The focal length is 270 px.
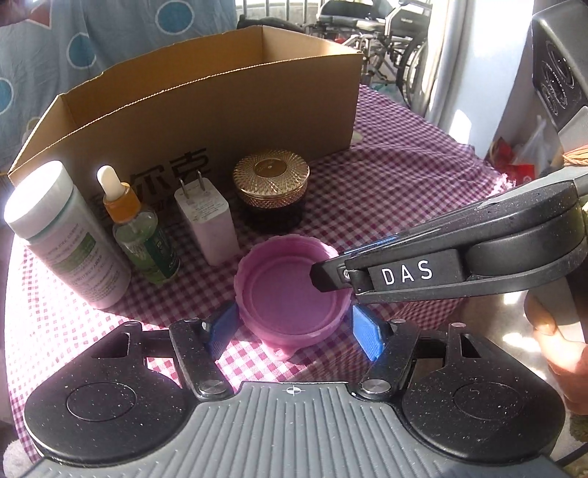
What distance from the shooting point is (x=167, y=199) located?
7.97 inches

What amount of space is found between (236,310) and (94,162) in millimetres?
137

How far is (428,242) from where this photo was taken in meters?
0.064

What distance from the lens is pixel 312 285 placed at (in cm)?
14.7

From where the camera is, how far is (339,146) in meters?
0.265

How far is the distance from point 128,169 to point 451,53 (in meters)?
1.131

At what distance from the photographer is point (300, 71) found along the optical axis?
17.8 centimetres

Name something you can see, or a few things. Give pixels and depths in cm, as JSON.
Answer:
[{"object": "pink round lid", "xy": [290, 290], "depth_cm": 15.9}, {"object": "wheelchair", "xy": [386, 40], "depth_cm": 88.3}, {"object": "white charger", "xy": [206, 220], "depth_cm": 15.6}, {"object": "dropper bottle", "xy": [141, 231], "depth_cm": 14.4}, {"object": "white bottle", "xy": [66, 235], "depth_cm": 11.3}, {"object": "gold-lidded jar", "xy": [272, 187], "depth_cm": 17.7}]

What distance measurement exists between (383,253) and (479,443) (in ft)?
0.200

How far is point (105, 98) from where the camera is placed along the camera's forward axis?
0.828ft

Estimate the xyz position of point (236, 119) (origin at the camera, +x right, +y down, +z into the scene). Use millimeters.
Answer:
(-43, -90, 185)

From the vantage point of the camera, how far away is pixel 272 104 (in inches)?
7.51

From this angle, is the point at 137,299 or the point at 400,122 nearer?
the point at 137,299

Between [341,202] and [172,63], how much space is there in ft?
0.924

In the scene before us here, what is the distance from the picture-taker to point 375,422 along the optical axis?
4.9 cm

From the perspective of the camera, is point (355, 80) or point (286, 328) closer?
point (286, 328)

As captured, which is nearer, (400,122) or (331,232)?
(331,232)

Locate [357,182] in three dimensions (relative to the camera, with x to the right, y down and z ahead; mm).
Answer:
(56, -55, 243)
